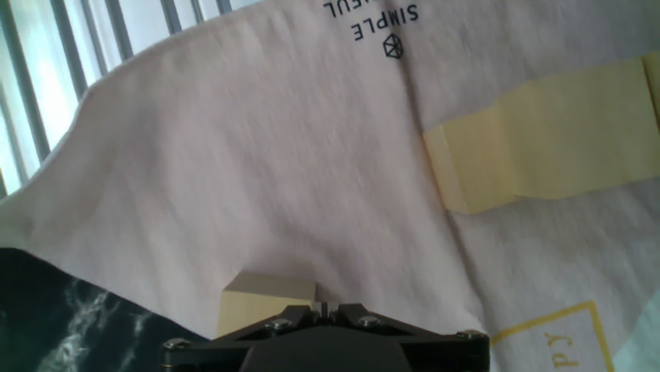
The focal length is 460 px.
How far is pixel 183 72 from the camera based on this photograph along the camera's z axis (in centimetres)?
34.3

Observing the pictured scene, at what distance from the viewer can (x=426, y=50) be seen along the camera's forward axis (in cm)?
34.8

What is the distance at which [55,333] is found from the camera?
13.72 inches

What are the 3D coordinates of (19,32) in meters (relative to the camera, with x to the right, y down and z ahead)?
(-0.235, -0.111, 0.349)

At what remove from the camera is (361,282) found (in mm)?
348

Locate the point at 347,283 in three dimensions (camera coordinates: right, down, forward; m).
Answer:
(0.010, 0.076, 0.348)

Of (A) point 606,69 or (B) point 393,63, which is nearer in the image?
(A) point 606,69

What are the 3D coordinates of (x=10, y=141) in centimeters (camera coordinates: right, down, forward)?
(-24.0, -3.0, 34.8)

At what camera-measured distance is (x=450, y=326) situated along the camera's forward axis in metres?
0.348

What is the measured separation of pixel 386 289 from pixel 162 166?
0.190 m

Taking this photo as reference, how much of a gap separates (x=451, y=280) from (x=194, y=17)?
0.275 metres

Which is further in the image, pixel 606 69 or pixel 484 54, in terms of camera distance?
pixel 484 54

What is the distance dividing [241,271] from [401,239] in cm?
12.2

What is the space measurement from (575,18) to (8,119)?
42.9 cm

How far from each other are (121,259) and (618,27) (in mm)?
409

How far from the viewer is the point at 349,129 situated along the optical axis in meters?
0.348

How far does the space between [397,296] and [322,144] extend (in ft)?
0.415

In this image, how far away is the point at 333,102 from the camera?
1.142 feet

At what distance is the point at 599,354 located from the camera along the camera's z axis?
35.0cm

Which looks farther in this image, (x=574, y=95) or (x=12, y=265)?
(x=12, y=265)

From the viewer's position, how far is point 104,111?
328 mm
